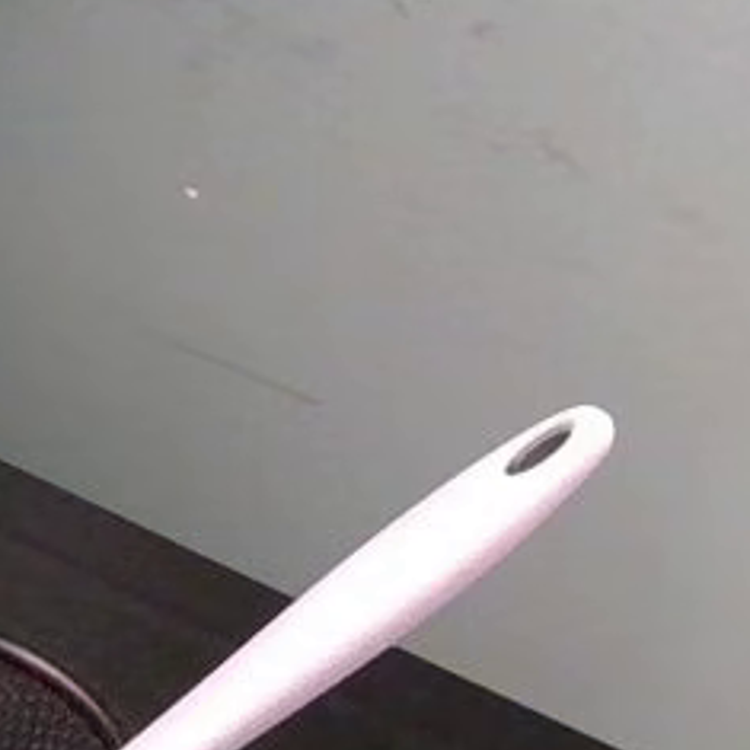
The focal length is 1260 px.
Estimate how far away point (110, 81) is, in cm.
72.3
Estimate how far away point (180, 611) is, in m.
0.41
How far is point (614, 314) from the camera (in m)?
0.68
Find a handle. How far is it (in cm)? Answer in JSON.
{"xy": [454, 537], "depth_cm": 16.8}
